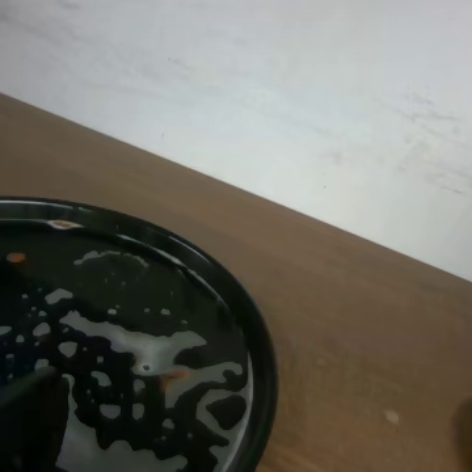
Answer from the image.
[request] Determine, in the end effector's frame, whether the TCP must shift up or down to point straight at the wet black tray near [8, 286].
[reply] down
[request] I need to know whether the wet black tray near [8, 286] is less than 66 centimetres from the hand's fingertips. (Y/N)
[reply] Y
